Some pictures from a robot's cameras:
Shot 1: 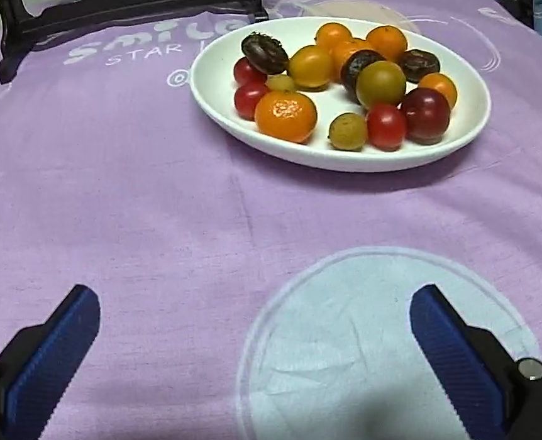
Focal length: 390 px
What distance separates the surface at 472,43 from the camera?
385 mm
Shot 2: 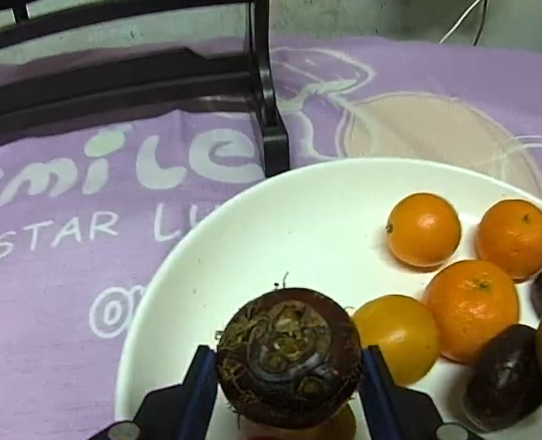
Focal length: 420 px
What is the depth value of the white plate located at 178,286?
164 mm
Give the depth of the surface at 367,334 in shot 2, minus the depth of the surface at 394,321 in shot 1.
-40 mm
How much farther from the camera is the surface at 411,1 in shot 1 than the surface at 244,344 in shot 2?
356 mm
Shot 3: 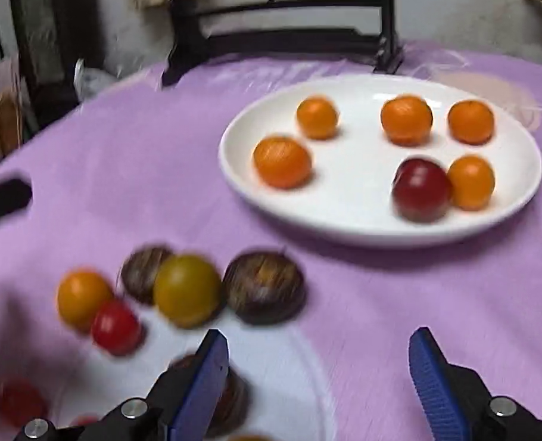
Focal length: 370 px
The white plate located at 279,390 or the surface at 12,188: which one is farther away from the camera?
the white plate located at 279,390
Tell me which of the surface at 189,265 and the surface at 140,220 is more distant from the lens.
the surface at 140,220
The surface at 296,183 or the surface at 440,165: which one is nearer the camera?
the surface at 440,165
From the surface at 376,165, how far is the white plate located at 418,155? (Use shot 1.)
26 mm
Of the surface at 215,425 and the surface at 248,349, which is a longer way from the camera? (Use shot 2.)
the surface at 215,425
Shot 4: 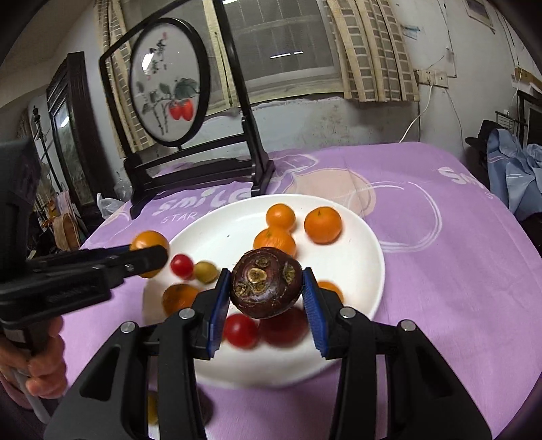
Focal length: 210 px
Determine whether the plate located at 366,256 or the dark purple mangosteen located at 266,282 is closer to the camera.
the dark purple mangosteen
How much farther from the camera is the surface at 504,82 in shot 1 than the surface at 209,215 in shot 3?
66 mm
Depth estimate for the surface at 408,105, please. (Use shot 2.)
307 mm
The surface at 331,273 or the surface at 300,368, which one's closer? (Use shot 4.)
the surface at 300,368
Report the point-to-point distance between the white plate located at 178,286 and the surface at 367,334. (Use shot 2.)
76 mm
